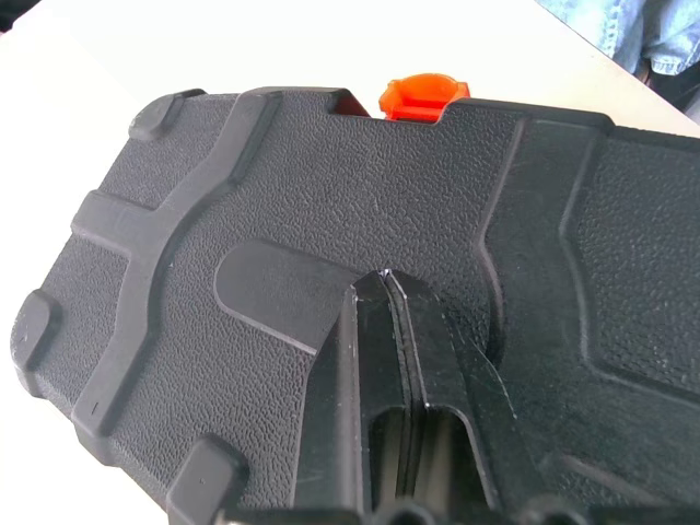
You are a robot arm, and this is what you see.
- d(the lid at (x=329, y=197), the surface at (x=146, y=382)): 7 centimeters
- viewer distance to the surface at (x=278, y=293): 11 centimeters
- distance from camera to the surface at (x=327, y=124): 13 centimeters
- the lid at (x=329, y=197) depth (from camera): 12 centimeters
